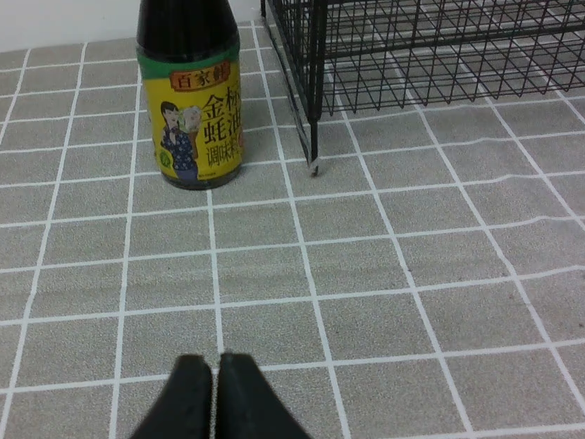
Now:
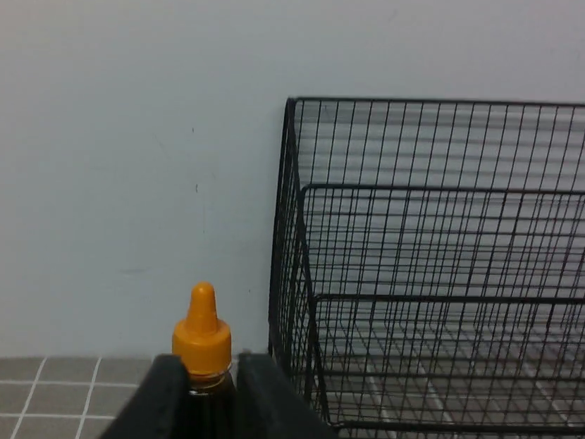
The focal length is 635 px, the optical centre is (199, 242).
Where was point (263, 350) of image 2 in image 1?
[255, 12]
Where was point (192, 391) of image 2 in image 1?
on the gripper
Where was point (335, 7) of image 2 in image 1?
out of view
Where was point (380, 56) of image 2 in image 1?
out of view
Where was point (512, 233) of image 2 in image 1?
out of view
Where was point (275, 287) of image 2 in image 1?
out of view
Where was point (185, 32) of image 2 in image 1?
out of view
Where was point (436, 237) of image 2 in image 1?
out of view
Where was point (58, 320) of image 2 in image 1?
[35, 5]
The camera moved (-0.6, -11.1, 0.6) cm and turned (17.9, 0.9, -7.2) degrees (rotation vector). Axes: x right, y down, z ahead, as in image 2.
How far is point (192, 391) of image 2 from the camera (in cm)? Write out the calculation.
Same point in image 1: it moves with the camera, so can't triangulate
Estimated depth ≈ 10.8 cm
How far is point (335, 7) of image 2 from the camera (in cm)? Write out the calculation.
Same point in image 1: out of view, so can't triangulate
Estimated depth ≈ 47.8 cm
